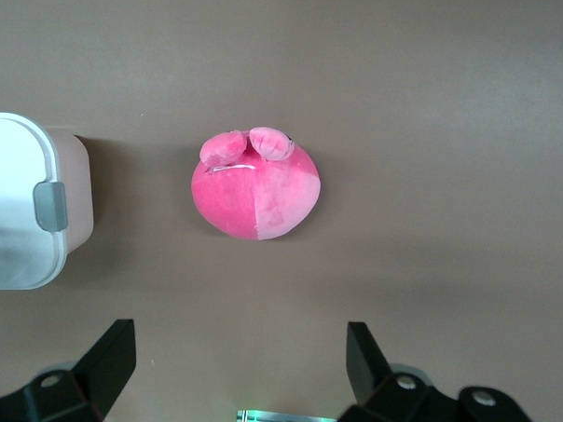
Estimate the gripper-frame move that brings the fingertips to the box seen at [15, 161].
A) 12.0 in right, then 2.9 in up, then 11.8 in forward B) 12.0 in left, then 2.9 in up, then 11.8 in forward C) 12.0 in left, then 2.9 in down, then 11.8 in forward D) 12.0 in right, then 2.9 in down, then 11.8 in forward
B)
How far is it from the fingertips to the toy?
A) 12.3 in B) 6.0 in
A)
